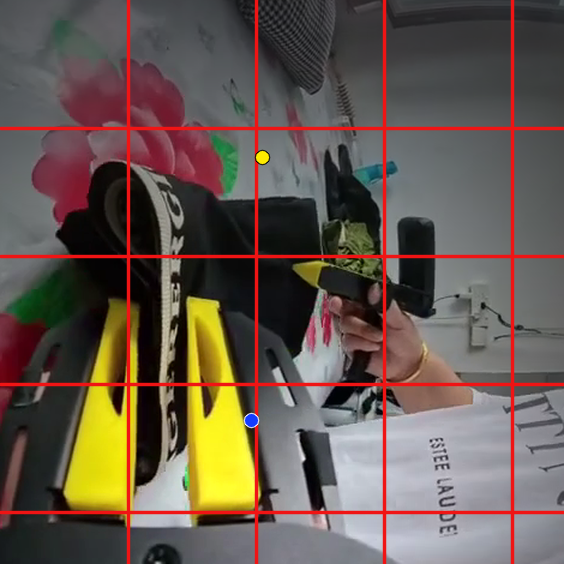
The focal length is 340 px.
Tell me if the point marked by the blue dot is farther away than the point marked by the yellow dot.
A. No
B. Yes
A. No
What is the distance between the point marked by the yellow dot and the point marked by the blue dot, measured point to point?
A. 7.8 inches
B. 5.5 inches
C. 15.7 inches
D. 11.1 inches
C. 15.7 inches
